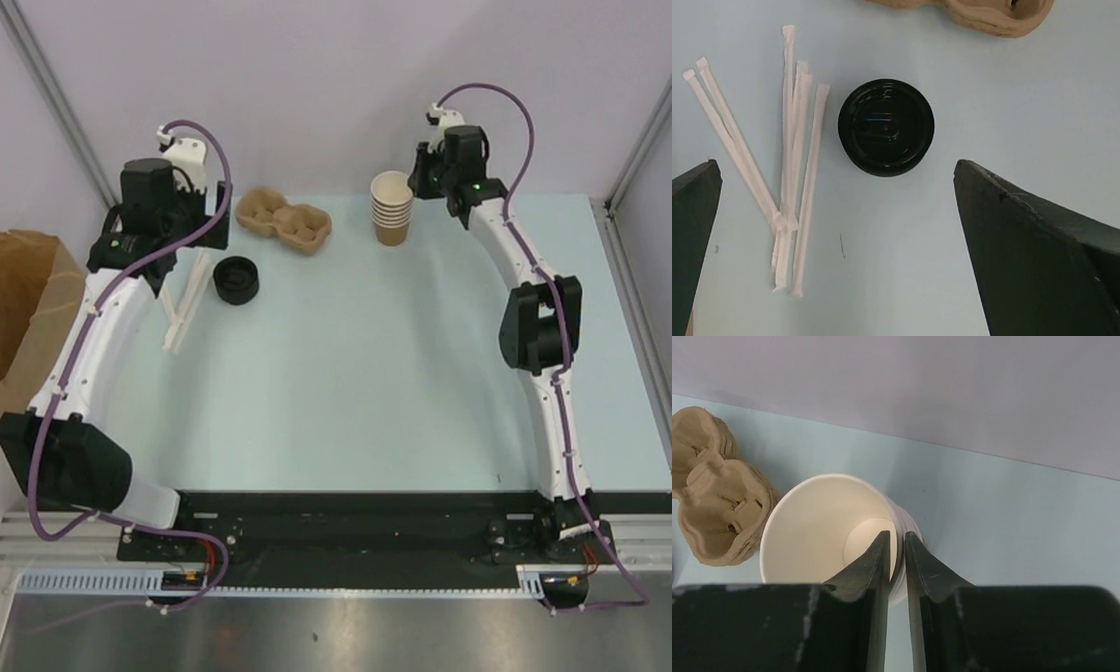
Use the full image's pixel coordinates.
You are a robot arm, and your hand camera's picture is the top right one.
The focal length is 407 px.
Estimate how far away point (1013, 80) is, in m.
0.43
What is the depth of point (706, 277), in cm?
43.9
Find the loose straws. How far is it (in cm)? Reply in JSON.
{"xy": [795, 148], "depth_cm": 44.9}
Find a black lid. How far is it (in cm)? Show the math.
Position in the image: (886, 126)
Opposite edges: (886, 79), (886, 177)
Size in pixels = 177 - 79 = 98 px
Physical size ≈ 9.3 cm
Depth = focal length × physical size / size in pixels = 407 × 9.3 / 98 = 38.6 cm
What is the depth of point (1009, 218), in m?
0.10
